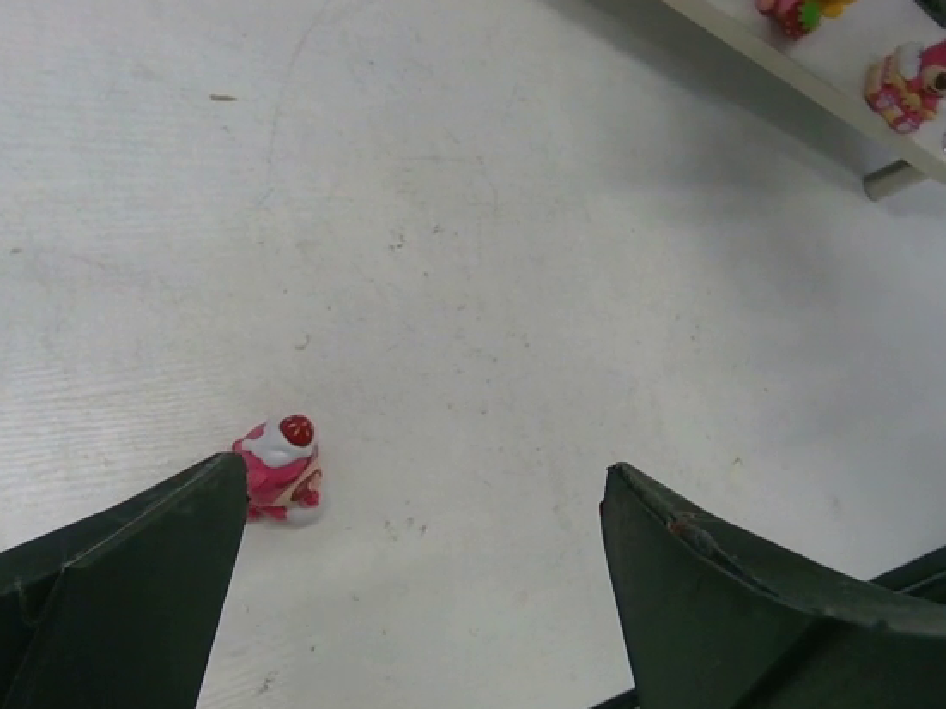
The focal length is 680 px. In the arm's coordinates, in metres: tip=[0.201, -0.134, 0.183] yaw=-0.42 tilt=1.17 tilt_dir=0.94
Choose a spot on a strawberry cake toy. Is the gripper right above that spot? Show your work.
Strawberry cake toy: pixel (278, 452)
Where the gripper would land: (279, 509)
Error right in the image ≈ -0.007 m
Error up in the image ≈ 0.020 m
Image right, in the arm's axes = (cos(yaw), sin(yaw)) = (cos(-0.42), sin(-0.42)) = (0.913, -0.408)
Image up, in the arm's axes = (-sin(yaw), cos(yaw)) = (0.408, 0.913)
Move = error right × image right + error up × image up = -0.007 × (0.913, -0.408) + 0.020 × (0.408, 0.913) = (0.002, 0.021) m
Goal = tip + move = (0.201, -0.134) + (0.002, 0.021) = (0.203, -0.113) m
Distance to move = √(0.002² + 0.021²) = 0.021 m
Lined up (within 0.02 m)? 0.021 ≥ 0.02, so no
